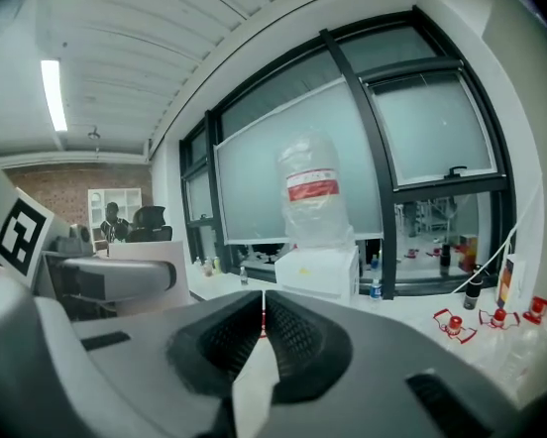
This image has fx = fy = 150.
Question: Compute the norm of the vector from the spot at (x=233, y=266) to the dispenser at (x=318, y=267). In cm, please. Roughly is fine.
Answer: In the real scene, the spot at (x=233, y=266) and the dispenser at (x=318, y=267) are separated by 152cm, point to point.

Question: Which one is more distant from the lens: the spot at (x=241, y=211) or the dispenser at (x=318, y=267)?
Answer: Between the spot at (x=241, y=211) and the dispenser at (x=318, y=267), the greater distance from the camera belongs to the spot at (x=241, y=211).

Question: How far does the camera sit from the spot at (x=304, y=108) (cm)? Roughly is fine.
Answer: From where the picture was taken, the spot at (x=304, y=108) is about 106cm away.

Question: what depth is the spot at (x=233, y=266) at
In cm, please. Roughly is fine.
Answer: From the viewpoint of this photo, the spot at (x=233, y=266) is 180cm away.

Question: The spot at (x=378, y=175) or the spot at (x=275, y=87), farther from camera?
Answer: Comparing the spot at (x=378, y=175) with the spot at (x=275, y=87), the object at greater depth is the spot at (x=275, y=87).

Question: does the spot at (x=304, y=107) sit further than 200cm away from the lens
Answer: no

